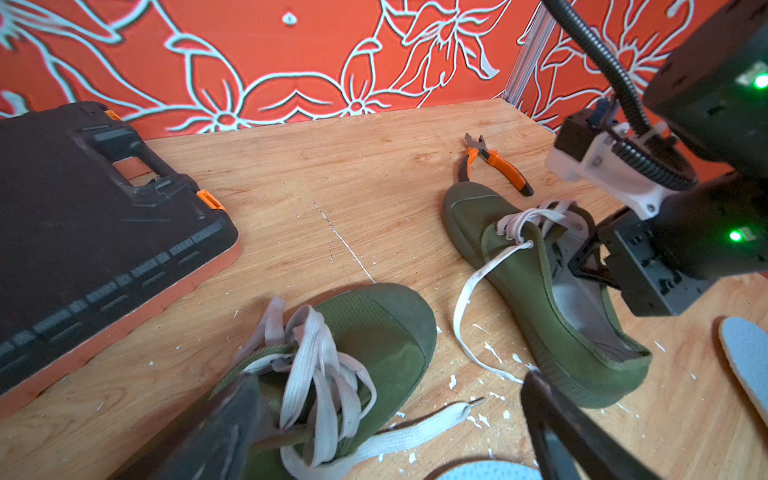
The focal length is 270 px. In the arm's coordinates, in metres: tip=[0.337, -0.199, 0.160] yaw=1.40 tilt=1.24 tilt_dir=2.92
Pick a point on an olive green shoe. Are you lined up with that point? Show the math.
Olive green shoe: pixel (593, 362)
Where the gripper would land if lowered vertically: (363, 442)
Offset right in the image ≈ 0.179 m
Offset up in the image ≈ 0.049 m
Image right, in the arm's axes = (cos(yaw), sin(yaw)) = (cos(1.40), sin(1.40)) = (0.170, 0.985)
Image up, in the arm's axes = (-sin(yaw), cos(yaw)) = (-0.985, 0.170)
Move = offset right × image right + offset up × image up = 0.179 × (0.170, 0.985) + 0.049 × (-0.985, 0.170) = (-0.018, 0.185) m
Goal = tip + move = (0.337, -0.199) + (-0.018, 0.185) = (0.319, -0.014) m
Distance to move = √((-0.018)² + 0.185²) = 0.186 m
Lined up (within 0.02 m)? 0.186 ≥ 0.02, so no
